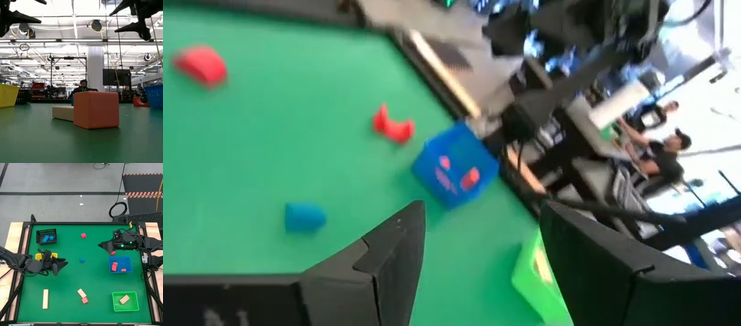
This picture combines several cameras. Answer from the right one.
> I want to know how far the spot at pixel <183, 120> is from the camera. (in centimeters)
27.4 cm
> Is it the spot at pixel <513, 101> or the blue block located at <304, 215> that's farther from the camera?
The spot at pixel <513, 101>
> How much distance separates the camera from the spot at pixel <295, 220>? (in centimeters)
28.0 cm
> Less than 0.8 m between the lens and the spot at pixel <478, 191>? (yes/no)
Yes
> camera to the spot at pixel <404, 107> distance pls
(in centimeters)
55.6 cm
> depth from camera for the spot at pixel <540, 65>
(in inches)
41.4 in
